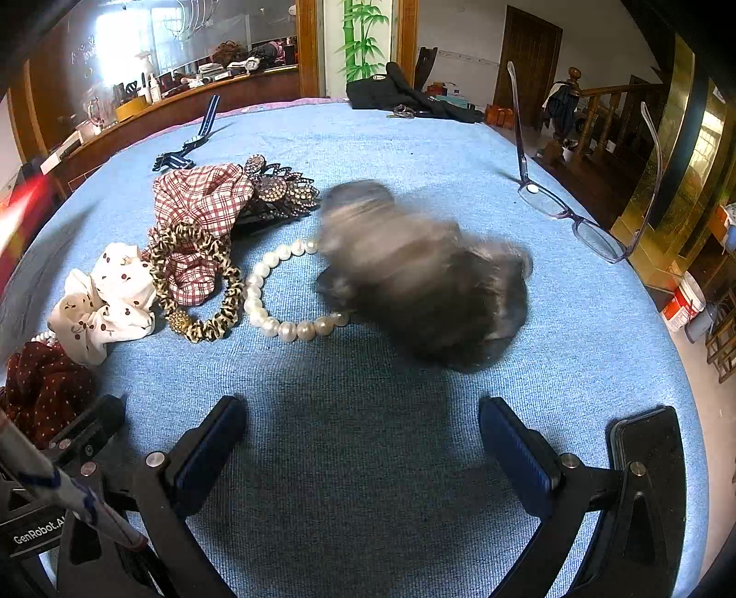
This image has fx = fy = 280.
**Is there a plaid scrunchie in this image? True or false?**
true

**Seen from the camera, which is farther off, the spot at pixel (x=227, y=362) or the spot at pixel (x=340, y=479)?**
the spot at pixel (x=227, y=362)

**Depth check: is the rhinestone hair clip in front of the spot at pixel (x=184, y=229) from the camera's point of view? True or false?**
false

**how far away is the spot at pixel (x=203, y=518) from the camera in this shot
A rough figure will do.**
about 82 millimeters

